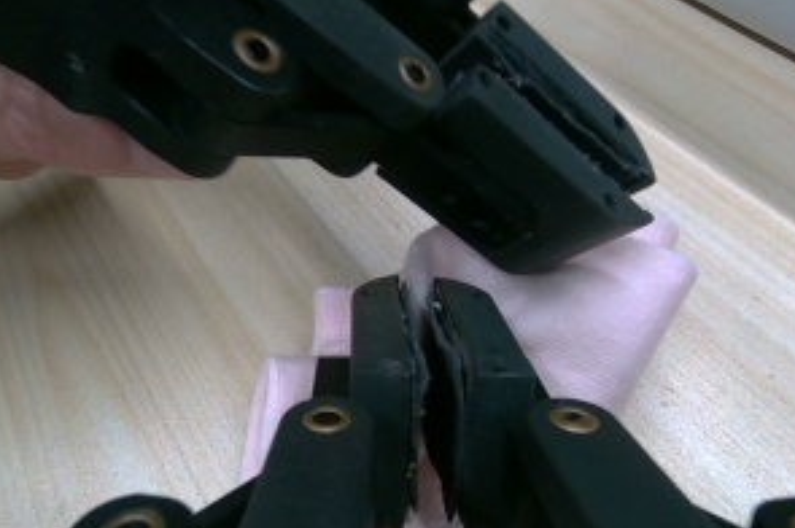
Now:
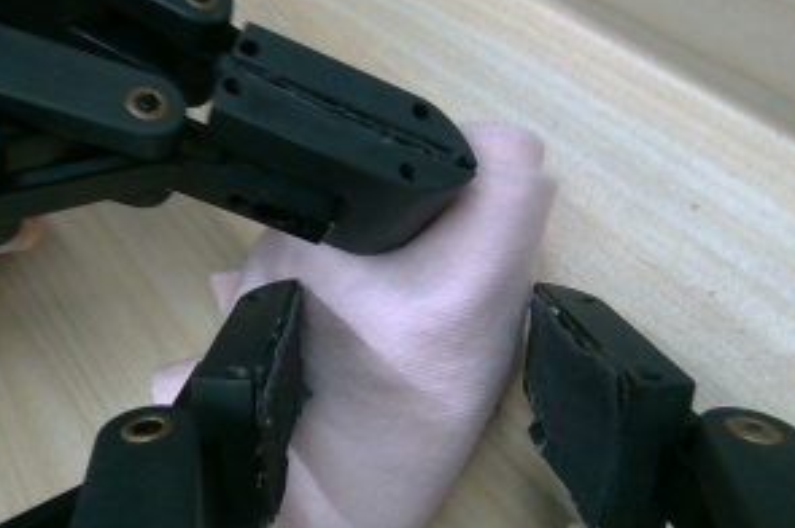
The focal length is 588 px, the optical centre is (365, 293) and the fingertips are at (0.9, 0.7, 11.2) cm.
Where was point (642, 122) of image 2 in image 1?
[709, 219]
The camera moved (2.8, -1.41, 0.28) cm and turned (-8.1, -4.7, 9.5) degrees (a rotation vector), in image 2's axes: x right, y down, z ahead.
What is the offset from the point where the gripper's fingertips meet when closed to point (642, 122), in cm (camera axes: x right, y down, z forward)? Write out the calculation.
Match in image 1: (709, 219)
Lens distortion: small
With the camera's turn undone = (709, 219) rotated by (8.1, 4.7, -9.5) degrees = (765, 60)
Parallax in x = 765 - 642 = 123 px
Pixels from centre = 765 - 365 = 400 px
Depth = (focal length × move right - pixels from centre × move ahead) / parallax = (588 × 2.8 - 400 × 0.28) / 123 = (1646.4 - 112) / 123 = 1534.4 / 123 = 12.5 cm
Right of the camera = (x - centre x) × depth / focal length = (642 - 365) × 12.5 / 588 = 5.9 cm
Down from the camera = (y - centre y) × depth / focal length = (122 - 293) × 12.5 / 588 = -3.6 cm
From the fingertips = (right, down, depth) - fingertips = (5.9, -3.6, 12.5) - (0.9, 0.7, 11.2) = (5.0, -4.3, 1.3) cm
Would the fingertips close on that exact spot? no
